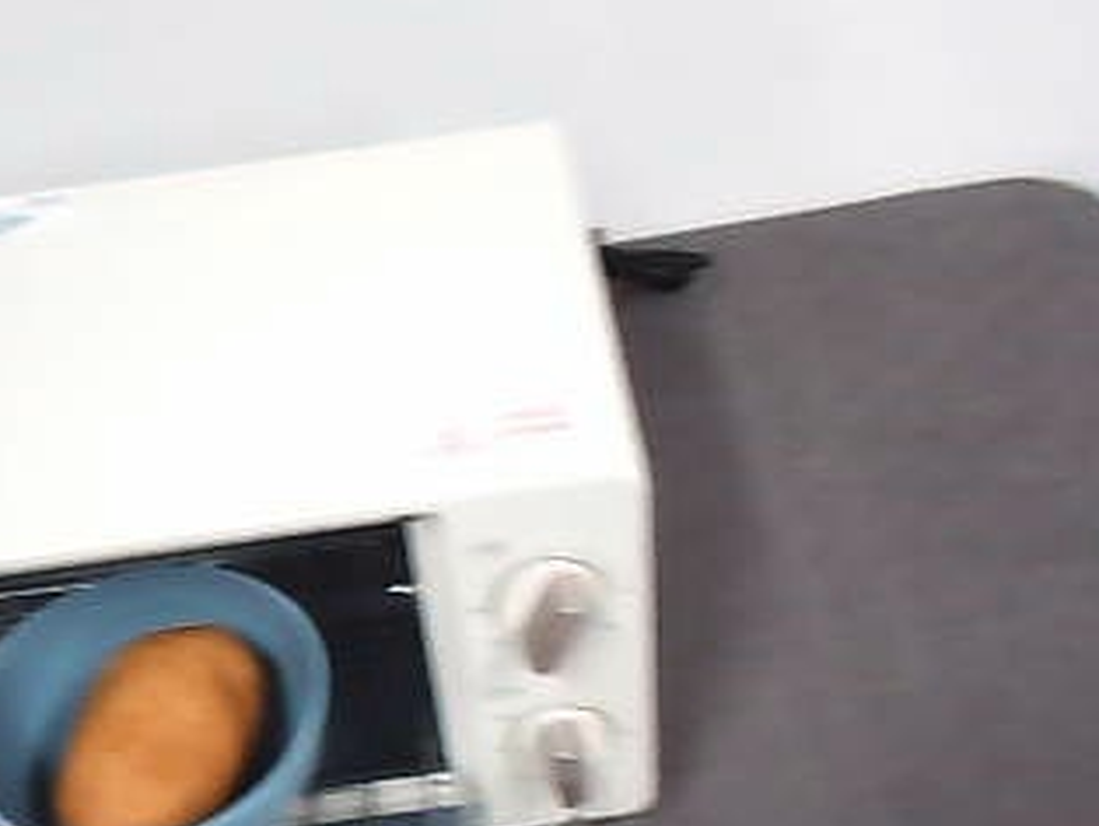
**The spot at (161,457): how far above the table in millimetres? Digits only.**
202

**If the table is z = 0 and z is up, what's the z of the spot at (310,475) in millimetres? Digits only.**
202

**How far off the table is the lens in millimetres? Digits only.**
527

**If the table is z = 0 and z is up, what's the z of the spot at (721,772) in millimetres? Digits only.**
0

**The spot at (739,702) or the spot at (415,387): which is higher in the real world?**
spot at (415,387)

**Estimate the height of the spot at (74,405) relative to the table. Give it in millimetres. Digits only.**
201

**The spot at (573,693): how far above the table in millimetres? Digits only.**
102

